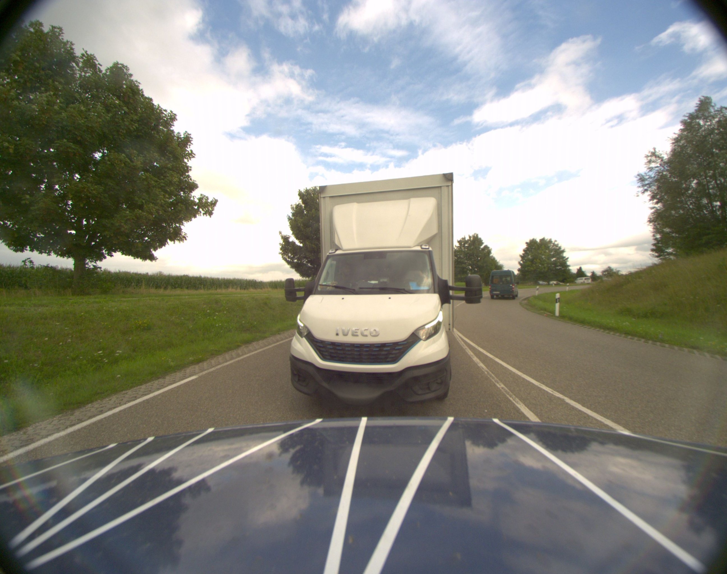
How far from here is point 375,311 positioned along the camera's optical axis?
319 cm

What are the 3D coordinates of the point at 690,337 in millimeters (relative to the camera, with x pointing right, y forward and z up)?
(9965, 7821, -1450)

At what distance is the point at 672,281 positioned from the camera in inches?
512

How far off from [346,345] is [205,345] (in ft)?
21.5

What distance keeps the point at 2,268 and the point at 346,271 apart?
81.8ft

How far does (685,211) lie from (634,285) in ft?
22.0

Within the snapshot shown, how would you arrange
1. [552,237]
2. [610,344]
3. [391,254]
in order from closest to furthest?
[391,254], [610,344], [552,237]

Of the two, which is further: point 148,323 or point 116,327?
point 148,323

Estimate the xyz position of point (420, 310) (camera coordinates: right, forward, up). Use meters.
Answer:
(0.69, 3.15, -0.26)

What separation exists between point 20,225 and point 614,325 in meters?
22.2

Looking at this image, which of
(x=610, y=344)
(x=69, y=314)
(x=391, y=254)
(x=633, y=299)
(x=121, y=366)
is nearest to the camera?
(x=391, y=254)

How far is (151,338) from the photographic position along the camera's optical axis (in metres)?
6.87

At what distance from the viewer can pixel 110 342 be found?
20.1 feet

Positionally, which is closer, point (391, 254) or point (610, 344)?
point (391, 254)

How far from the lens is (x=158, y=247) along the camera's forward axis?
15.7 m

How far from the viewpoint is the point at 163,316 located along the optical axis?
786 cm

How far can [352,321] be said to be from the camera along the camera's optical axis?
2961 mm

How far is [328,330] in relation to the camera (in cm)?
289

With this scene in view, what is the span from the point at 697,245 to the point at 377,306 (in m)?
25.3

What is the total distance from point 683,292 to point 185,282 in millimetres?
35475

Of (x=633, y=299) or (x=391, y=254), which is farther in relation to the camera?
(x=633, y=299)

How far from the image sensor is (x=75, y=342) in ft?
18.5

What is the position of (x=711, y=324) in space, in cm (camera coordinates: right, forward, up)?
(1210, 890, -120)
